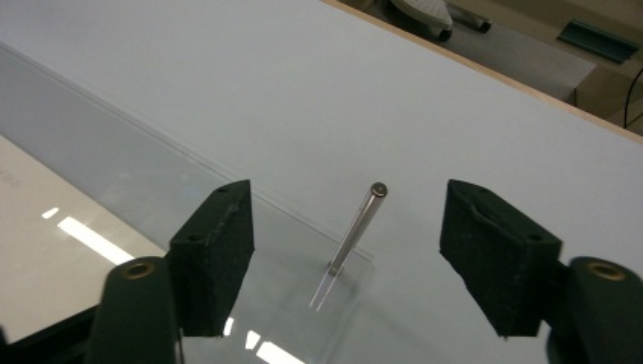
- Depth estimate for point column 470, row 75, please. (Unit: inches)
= 11.7
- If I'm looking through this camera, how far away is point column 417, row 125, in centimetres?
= 24.1
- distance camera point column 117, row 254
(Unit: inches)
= 5.7
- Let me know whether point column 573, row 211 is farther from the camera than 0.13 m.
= Yes.
